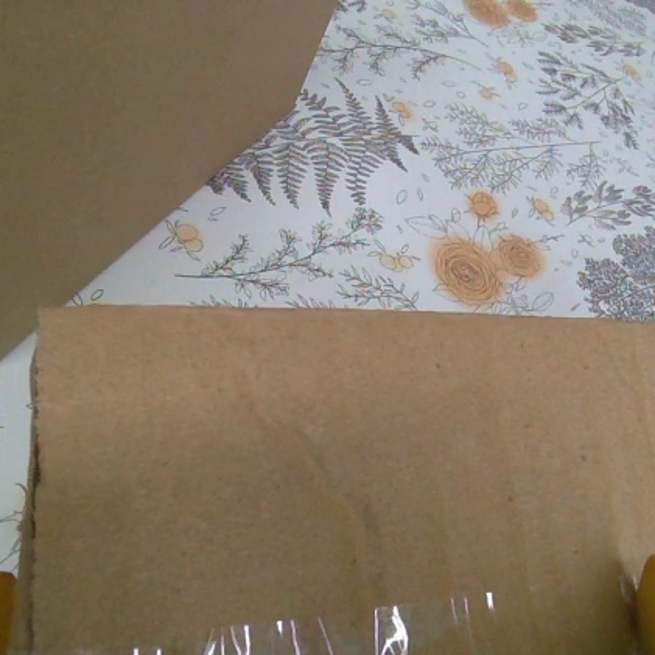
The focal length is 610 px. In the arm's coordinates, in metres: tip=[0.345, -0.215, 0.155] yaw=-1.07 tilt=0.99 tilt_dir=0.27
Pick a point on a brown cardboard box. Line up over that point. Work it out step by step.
Brown cardboard box: pixel (2, 143)
Spot straight below the gripper: (325, 596)
Offset right in the image ≈ -0.073 m
Offset up in the image ≈ 0.111 m
Image right, in the arm's axes = (cos(yaw), sin(yaw)) = (cos(-1.07), sin(-1.07)) = (0.480, -0.877)
Image up, in the arm's axes = (-sin(yaw), cos(yaw)) = (0.877, 0.480)
Move = offset right · image right + offset up · image up = -0.073 · (0.480, -0.877) + 0.111 · (0.877, 0.480) = (0.062, 0.117) m
New position = tip + move = (0.345, -0.215) + (0.062, 0.117) = (0.407, -0.098) m
Length of the move = √(0.062² + 0.117²) = 0.132 m
Lined up already (within 0.02 m)? 0.132 ≥ 0.02, so no
